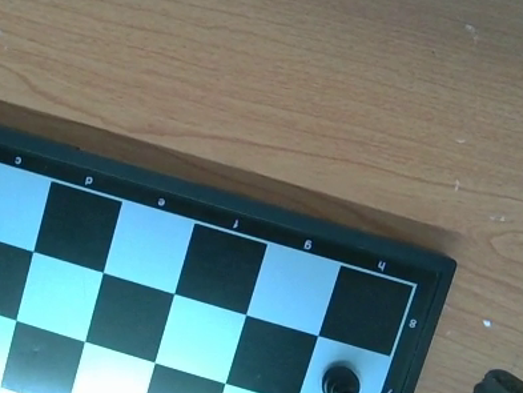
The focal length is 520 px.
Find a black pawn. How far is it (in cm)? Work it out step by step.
Location: (341, 384)
Edge pixels: (324, 390), (359, 390)
Apparent size = 359 - 324 = 35 px
Real size ≈ 1.5 cm
Distance from the camera = focal length · real size / apparent size = 520 · 1.5 / 35 = 22.3 cm
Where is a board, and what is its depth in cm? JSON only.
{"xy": [148, 324], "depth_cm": 22.3}
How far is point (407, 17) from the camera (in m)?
0.222
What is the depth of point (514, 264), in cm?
22.9
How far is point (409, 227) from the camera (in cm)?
23.0
